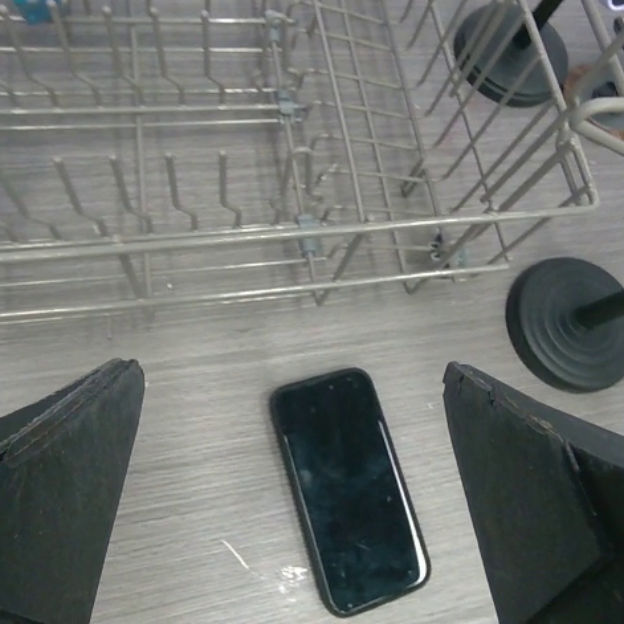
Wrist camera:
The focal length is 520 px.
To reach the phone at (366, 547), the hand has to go right.
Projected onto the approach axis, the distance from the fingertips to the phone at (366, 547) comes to 1.4cm.
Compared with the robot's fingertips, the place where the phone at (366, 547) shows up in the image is lower.
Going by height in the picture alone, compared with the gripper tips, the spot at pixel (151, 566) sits lower.
